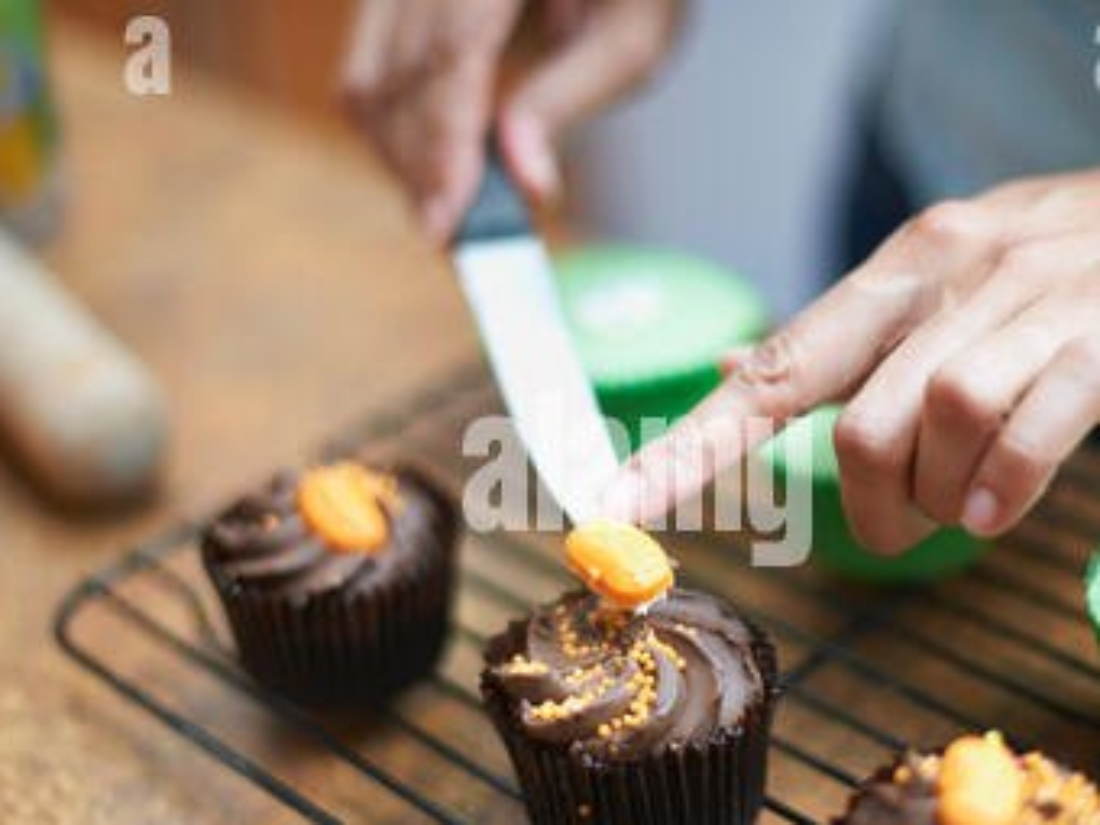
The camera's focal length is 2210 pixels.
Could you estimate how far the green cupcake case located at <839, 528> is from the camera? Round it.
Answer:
63 centimetres.
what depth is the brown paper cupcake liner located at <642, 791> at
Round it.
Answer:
54 centimetres.
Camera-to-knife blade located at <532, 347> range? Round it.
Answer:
62 centimetres.
